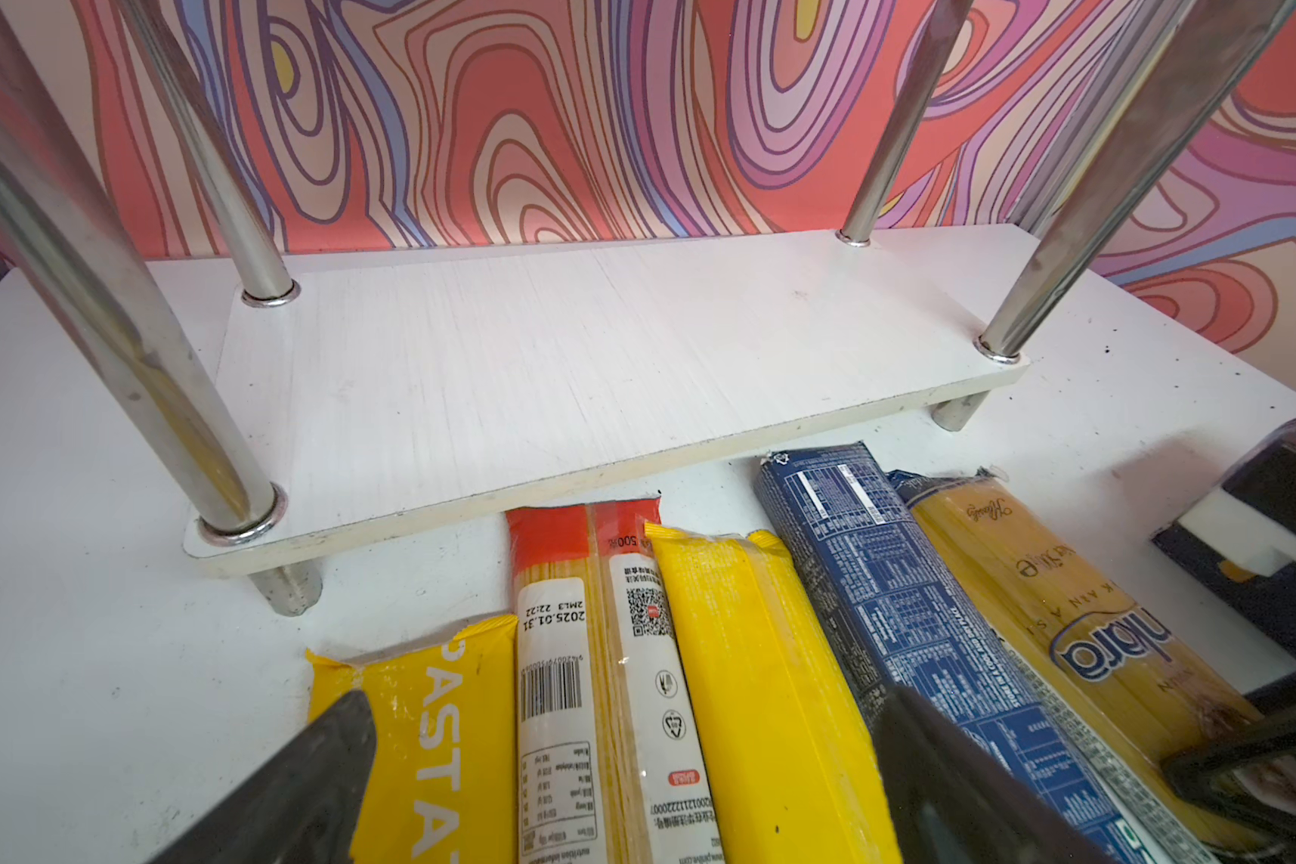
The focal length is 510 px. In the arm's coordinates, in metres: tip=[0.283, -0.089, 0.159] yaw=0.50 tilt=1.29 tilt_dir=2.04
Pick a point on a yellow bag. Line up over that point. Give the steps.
Yellow bag: pixel (426, 735)
Going straight down, the gripper lands at: (575, 861)
Offset right in the image ≈ -0.059 m
Offset up in the image ≈ 0.036 m
Image right, in the arm's axes = (cos(yaw), sin(yaw)) = (cos(0.50), sin(0.50)) = (0.878, 0.479)
Image up, in the arm's axes = (-sin(yaw), cos(yaw)) = (-0.479, 0.878)
Move = offset right * image right + offset up * image up = -0.059 * (0.878, 0.479) + 0.036 * (-0.479, 0.878) = (-0.069, 0.003) m
Goal = tip + move = (0.283, -0.089) + (-0.069, 0.003) = (0.214, -0.086) m
Distance to move = sqrt((-0.069)^2 + 0.003^2) = 0.069 m
Lined up before moving (within 0.02 m)? 0.069 >= 0.02, so no
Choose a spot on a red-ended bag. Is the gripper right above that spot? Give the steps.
Red-ended bag: pixel (598, 655)
Going straight down, the gripper lands at: (575, 861)
Offset right in the image ≈ 0.007 m
Offset up in the image ≈ 0.068 m
Image right, in the arm's axes = (cos(yaw), sin(yaw)) = (cos(0.50), sin(0.50)) = (0.878, 0.479)
Image up, in the arm's axes = (-sin(yaw), cos(yaw)) = (-0.479, 0.878)
Move = offset right * image right + offset up * image up = 0.007 * (0.878, 0.479) + 0.068 * (-0.479, 0.878) = (-0.026, 0.063) m
Goal = tip + move = (0.283, -0.089) + (-0.026, 0.063) = (0.257, -0.026) m
Distance to move = sqrt((-0.026)^2 + 0.063^2) = 0.068 m
Lined up (within 0.02 m)? 0.068 >= 0.02, so no
